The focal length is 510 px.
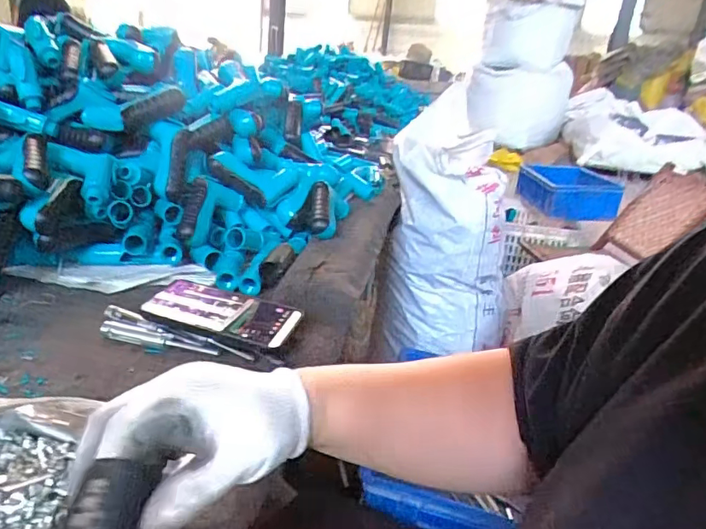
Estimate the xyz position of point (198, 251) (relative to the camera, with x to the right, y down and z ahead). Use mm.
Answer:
(-216, -18, 692)

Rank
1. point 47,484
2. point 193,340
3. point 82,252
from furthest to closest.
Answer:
1. point 82,252
2. point 193,340
3. point 47,484

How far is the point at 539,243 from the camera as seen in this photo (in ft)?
7.409

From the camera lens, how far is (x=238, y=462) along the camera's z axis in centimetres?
24.8

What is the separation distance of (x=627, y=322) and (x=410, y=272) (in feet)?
2.610

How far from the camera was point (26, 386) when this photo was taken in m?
0.425

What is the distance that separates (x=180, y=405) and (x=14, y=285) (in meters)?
0.480

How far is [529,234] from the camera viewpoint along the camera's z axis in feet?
7.525

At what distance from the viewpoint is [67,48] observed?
2.738 feet

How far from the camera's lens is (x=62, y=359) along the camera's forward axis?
46.6 cm

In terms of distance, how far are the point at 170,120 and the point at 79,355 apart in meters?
0.416

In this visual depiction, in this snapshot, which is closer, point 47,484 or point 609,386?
point 609,386

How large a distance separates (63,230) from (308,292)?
0.345 m

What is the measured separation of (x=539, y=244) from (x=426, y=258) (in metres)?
1.373

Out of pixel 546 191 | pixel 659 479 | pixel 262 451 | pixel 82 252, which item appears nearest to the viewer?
pixel 659 479

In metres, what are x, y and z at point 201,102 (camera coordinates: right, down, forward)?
(-0.267, -0.284, 0.869)

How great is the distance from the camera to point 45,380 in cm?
43.5

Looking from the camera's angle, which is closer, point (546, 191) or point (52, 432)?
point (52, 432)

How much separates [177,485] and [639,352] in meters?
0.228

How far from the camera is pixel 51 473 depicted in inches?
12.27

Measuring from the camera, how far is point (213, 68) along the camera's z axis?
1.046 metres

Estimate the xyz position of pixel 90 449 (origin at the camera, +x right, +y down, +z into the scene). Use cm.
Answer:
(-13.0, 9.2, 24.0)

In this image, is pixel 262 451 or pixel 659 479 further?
pixel 262 451
